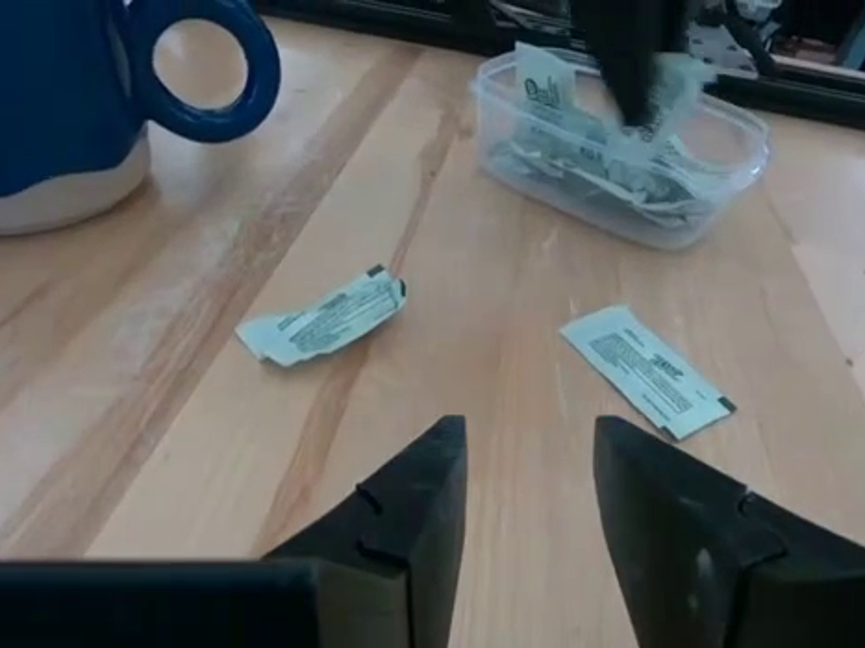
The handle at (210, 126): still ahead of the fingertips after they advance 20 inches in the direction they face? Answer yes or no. no
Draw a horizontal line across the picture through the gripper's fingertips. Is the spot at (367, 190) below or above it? above
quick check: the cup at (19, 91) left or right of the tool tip left
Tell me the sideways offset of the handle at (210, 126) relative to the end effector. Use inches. 5.0 inches to the left
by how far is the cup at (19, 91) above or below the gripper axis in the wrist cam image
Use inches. 2.5 inches up
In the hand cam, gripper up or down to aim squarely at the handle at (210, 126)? up
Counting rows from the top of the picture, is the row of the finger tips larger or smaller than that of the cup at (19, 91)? larger
